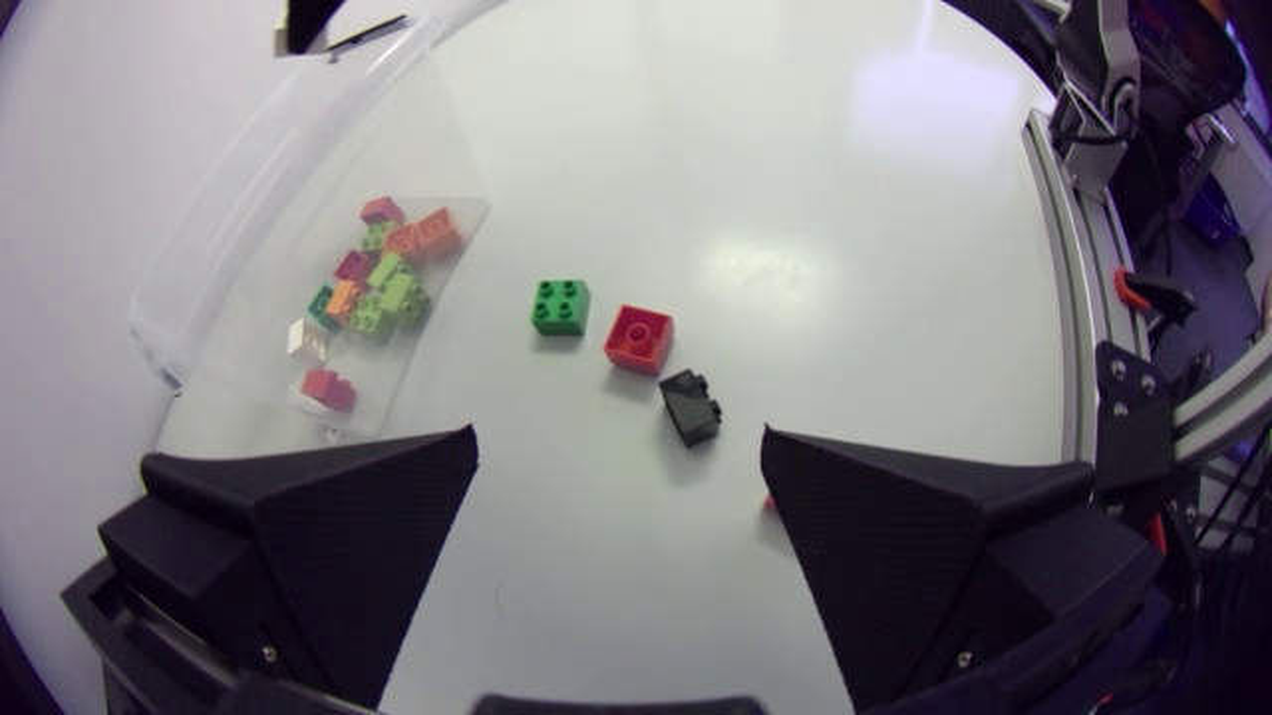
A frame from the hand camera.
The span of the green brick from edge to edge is 3.6 cm.
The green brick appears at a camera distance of 28.3 cm.
